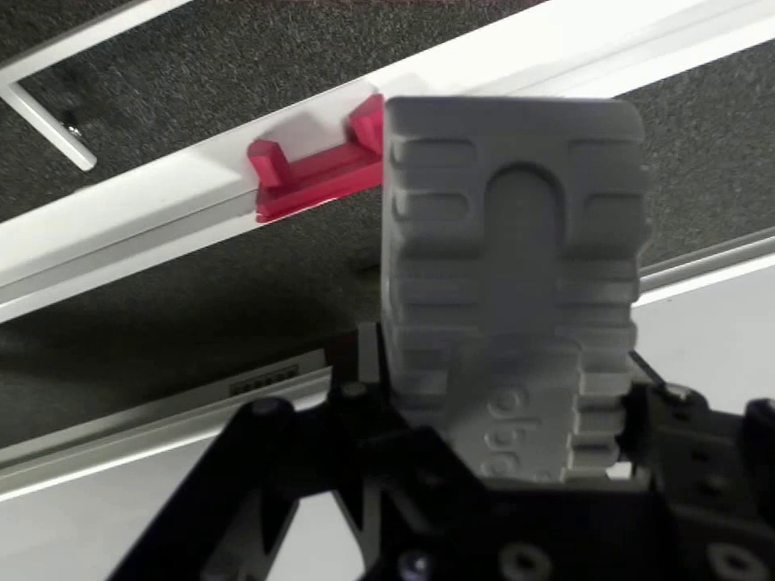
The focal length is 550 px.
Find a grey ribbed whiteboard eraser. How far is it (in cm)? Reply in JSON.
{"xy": [517, 243], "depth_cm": 12.3}
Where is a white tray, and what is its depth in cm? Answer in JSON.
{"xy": [65, 217], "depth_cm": 49.8}
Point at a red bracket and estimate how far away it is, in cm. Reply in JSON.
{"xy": [316, 173], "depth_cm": 46.4}
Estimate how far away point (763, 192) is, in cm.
148.0
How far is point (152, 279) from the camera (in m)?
1.68
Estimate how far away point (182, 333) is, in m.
1.91
